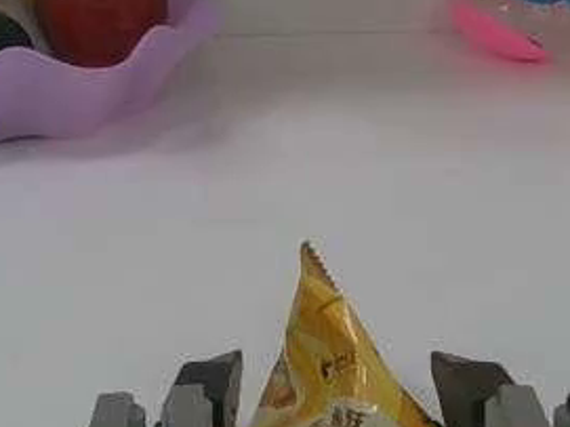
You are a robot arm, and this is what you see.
Q1. For my depth test, please say which of the point at 560,297 and the purple fruit bowl at 5,102 is the farther object.
A1. purple fruit bowl at 5,102

Q2. does the point at 537,51 sit closer to the lens than the point at 116,34 does
A2. no

Q3. How much more distant than the point at 68,316 is the point at 118,234? (in meters) Digits only.
A3. 0.051

Q4. depth from camera for the point at 198,299
(in meters) Digits only.
A4. 0.310

Q5. Find the depth of the point at 554,104. (in meters) Digits only.
A5. 0.505

